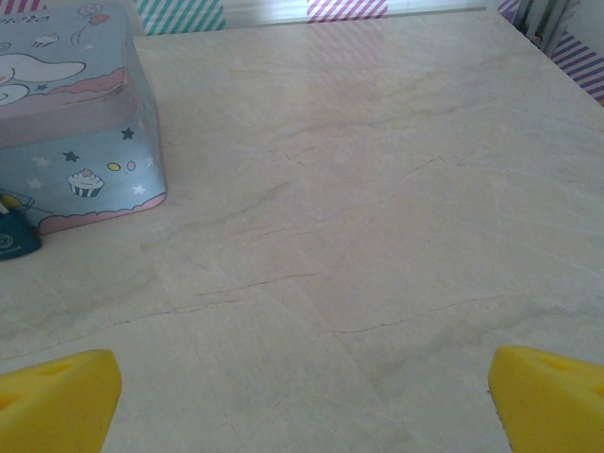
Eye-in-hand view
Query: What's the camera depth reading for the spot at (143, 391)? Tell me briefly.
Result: Close to 156 mm.
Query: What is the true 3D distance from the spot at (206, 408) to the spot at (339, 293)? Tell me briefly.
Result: approx 78 mm
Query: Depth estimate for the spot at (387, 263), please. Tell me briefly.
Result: Looks like 193 mm.
